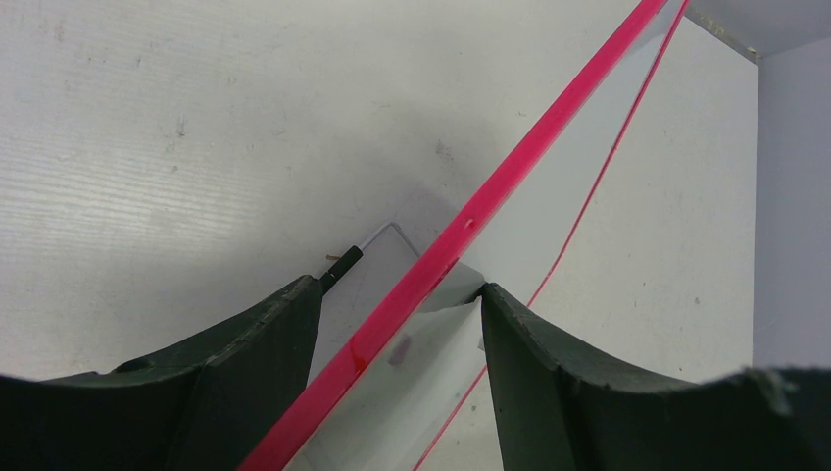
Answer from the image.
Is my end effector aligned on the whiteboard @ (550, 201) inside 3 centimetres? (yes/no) no
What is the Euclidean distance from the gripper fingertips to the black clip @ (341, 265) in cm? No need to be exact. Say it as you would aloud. sixteen centimetres
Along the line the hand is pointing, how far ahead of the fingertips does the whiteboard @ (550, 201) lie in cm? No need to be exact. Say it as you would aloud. four centimetres
